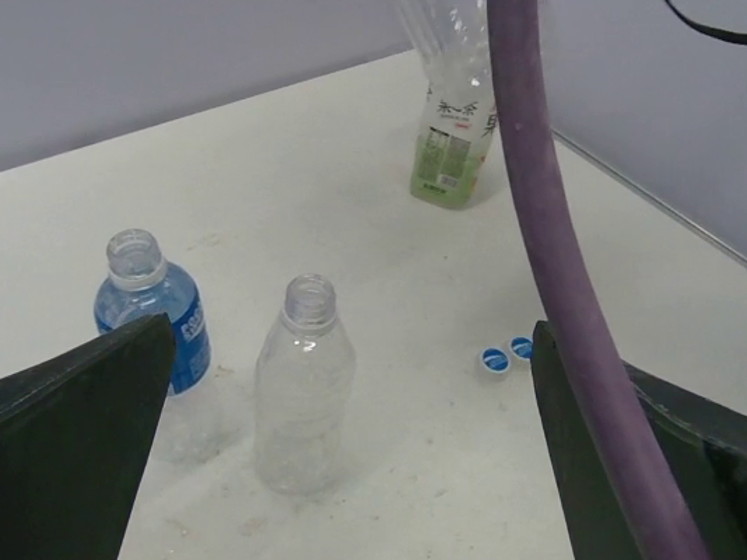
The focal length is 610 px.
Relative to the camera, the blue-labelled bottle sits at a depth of 0.340 m.
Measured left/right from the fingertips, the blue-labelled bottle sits 0.121 m to the left.
